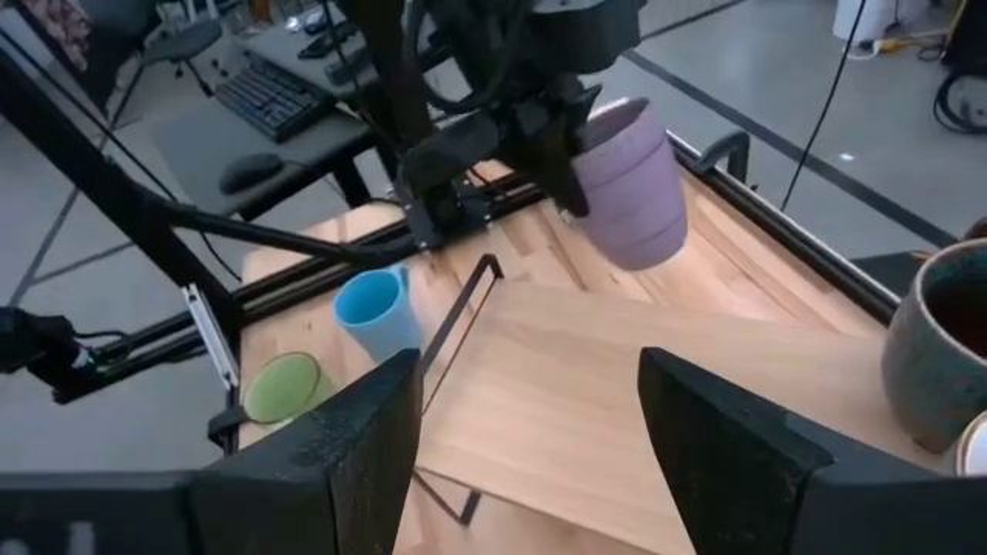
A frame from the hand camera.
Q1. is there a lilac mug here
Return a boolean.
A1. true

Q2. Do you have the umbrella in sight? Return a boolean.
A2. false

